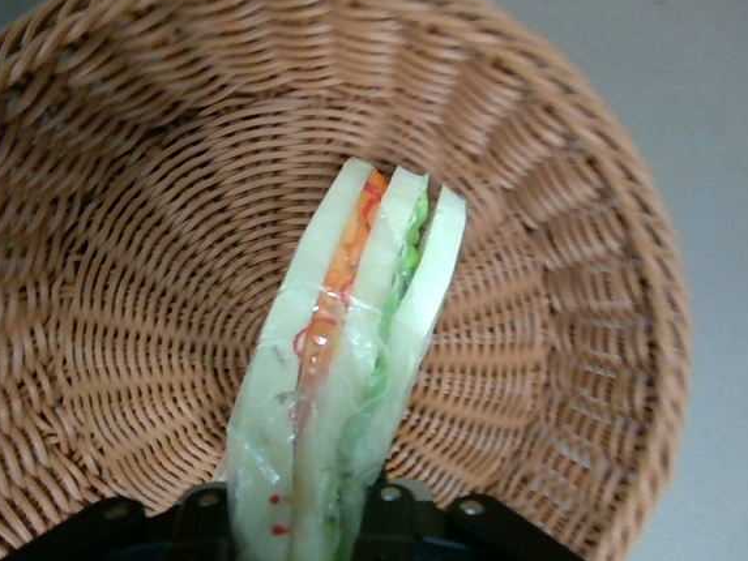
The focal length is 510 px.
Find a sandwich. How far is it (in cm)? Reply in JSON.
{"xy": [355, 355], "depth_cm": 14.9}
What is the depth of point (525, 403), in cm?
22.9
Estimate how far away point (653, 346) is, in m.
0.19
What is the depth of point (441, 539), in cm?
10.2
